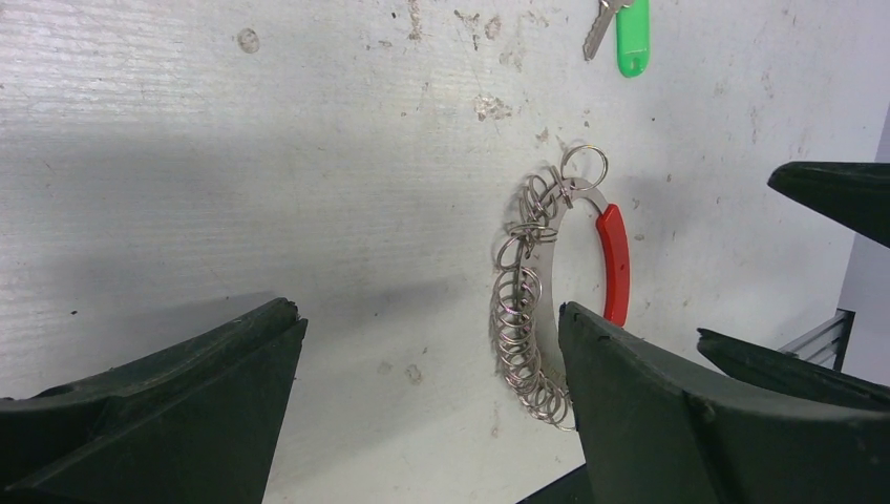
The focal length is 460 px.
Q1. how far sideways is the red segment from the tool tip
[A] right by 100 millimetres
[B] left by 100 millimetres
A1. A

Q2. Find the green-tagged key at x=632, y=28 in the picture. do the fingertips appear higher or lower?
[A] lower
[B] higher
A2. A

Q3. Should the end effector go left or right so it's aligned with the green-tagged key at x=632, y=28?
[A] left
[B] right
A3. B

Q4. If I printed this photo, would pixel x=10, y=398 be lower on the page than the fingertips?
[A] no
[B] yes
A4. B

